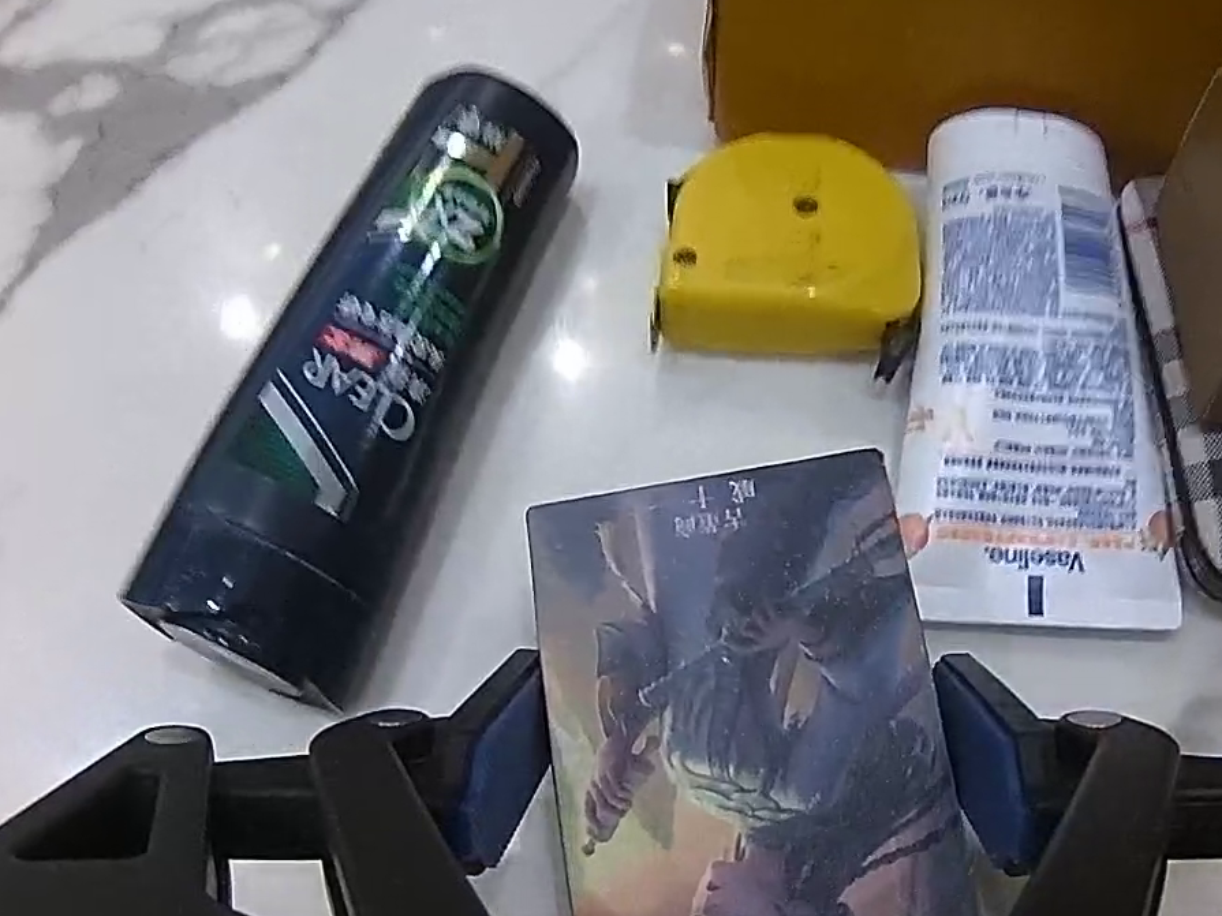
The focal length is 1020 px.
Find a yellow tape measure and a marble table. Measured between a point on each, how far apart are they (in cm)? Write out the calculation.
Yellow tape measure: at (784, 245), depth ≈ 20.1 cm
Marble table: at (67, 176), depth ≈ 23.5 cm
Offset across the image ≈ 20.3 cm
Depth offset = 23.5 − 20.1 = 3.4 cm
Straight-line distance = √(offset across the image² + depth offset²) = √(20.3² + 3.4²) = 20.6 cm
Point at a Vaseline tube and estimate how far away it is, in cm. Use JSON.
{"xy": [1030, 367], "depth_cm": 18.9}
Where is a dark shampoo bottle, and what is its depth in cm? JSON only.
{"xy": [367, 395], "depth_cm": 16.8}
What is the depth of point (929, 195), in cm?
21.5
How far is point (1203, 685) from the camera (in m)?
0.176
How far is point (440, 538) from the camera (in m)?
0.186
